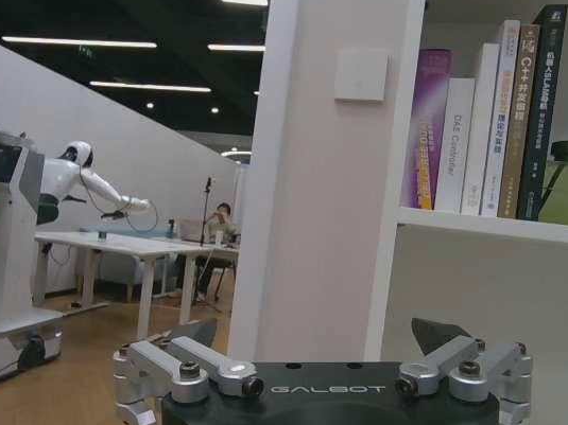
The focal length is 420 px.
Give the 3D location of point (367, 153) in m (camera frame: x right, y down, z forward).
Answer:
(0.143, -0.102, 0.717)

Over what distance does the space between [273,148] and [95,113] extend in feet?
14.30

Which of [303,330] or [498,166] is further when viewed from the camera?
[303,330]

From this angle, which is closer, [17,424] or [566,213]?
[566,213]

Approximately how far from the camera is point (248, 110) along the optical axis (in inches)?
250.45

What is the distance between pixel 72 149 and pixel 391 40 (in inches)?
103.53

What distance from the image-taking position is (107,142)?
4696 millimetres

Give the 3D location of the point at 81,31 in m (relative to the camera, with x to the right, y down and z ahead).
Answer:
(-3.096, -2.770, 6.522)

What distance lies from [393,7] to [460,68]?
0.511 feet

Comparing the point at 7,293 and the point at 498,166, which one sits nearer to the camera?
the point at 498,166

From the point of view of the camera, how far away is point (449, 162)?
1.674 ft

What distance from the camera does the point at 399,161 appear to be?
1.525ft

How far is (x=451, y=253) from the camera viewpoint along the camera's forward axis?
670mm

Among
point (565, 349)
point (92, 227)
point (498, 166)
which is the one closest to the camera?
point (498, 166)

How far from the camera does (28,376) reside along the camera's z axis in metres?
2.33

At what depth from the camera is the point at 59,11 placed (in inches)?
255.05

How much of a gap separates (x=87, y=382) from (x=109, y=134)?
3118 mm

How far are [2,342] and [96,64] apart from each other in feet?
19.02

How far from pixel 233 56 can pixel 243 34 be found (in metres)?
0.63

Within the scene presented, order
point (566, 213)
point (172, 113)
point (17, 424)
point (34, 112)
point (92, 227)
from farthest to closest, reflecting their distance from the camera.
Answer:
point (172, 113), point (92, 227), point (34, 112), point (17, 424), point (566, 213)

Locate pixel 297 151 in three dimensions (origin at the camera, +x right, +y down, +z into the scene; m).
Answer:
(0.024, -0.109, 0.747)

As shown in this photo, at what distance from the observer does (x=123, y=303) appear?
13.569 feet

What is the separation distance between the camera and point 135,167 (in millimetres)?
5150
